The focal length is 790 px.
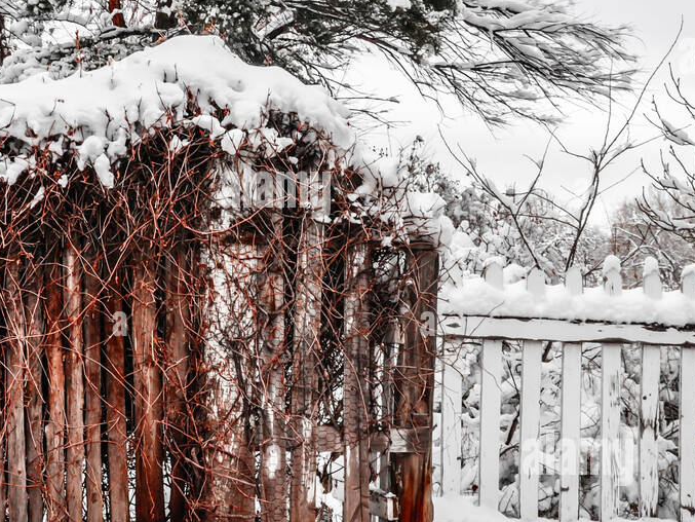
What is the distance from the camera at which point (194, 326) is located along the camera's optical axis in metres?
3.43

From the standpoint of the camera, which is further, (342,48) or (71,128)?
(342,48)

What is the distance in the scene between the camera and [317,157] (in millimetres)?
3544

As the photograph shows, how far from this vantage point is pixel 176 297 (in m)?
3.42

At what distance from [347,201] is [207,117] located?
0.72 meters

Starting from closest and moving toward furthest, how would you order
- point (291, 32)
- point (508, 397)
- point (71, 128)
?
point (71, 128) < point (508, 397) < point (291, 32)

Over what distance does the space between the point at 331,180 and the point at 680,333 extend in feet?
7.20

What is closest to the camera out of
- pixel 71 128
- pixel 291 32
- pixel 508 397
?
pixel 71 128

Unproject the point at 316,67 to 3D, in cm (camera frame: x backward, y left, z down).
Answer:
(-878, 36, -218)

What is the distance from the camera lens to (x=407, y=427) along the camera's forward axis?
372 centimetres

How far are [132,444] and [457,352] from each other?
1.72 meters

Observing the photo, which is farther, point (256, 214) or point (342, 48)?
point (342, 48)

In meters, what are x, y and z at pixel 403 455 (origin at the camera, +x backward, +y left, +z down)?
(-3.73, -0.26, 0.91)

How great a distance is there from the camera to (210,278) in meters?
3.42

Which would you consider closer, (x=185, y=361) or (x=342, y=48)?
(x=185, y=361)

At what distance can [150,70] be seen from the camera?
3442 mm

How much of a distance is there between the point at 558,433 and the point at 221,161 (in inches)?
100

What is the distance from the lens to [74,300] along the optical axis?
3.37 metres

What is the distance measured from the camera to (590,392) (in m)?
5.57

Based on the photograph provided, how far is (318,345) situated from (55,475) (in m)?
1.29

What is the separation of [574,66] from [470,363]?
5796mm

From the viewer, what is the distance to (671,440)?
5025 mm

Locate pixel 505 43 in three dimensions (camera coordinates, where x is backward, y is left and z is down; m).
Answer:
(-9.18, -1.80, -2.50)
